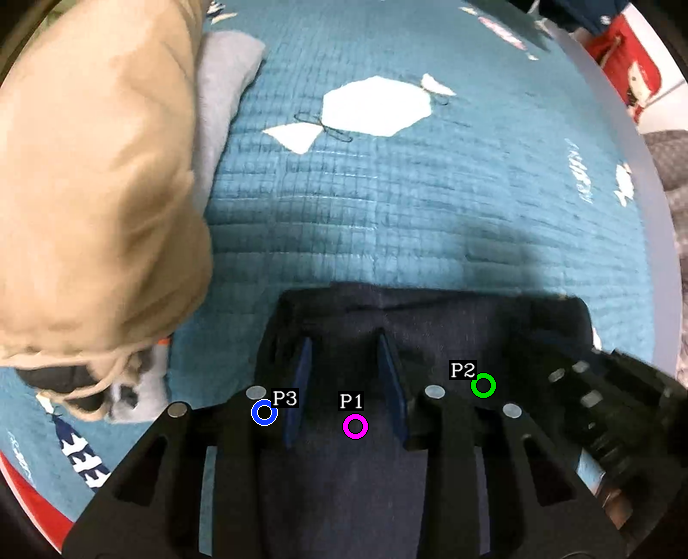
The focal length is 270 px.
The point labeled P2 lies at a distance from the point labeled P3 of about 130 mm.
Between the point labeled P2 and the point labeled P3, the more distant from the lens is the point labeled P2.
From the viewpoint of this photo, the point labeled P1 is 120 mm away.
